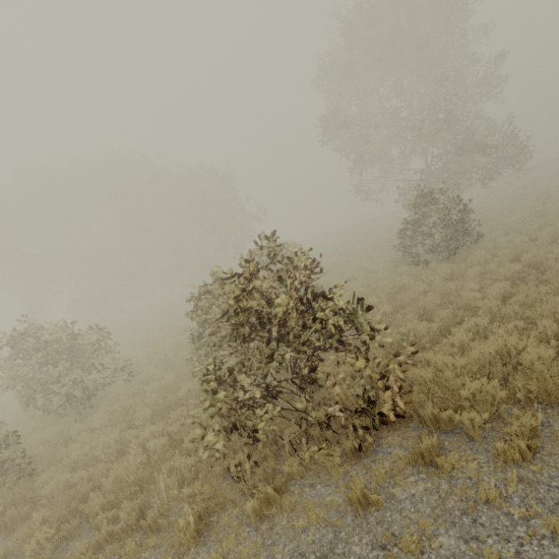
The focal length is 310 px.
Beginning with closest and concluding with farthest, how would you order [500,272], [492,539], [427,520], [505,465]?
1. [492,539]
2. [427,520]
3. [505,465]
4. [500,272]

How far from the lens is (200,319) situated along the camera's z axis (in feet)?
28.5

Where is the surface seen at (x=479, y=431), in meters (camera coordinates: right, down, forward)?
(2.91, 2.21, 4.41)

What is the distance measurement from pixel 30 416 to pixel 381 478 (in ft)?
44.9

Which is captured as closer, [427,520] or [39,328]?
[427,520]

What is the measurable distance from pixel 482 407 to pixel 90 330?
518 inches

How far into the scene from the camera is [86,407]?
11.0 metres

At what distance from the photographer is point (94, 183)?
33.6 metres

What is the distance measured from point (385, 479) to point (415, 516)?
0.63m

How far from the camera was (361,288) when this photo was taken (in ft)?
42.4

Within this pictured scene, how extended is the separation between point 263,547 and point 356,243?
26.9 m

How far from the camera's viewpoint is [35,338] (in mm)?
11073

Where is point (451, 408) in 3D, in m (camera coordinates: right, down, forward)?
(2.84, 2.14, 5.04)

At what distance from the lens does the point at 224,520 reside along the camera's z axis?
463cm

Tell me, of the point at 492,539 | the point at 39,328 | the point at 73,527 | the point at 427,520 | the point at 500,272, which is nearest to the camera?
the point at 492,539

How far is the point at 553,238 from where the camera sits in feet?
37.4

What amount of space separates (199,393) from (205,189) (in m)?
26.6

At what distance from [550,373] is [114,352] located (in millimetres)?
14790

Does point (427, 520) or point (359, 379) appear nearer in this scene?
point (427, 520)

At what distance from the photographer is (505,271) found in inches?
363

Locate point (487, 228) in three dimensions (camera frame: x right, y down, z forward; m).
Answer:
(11.06, -2.67, 16.27)

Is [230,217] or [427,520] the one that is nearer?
[427,520]

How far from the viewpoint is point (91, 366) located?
11.9 metres
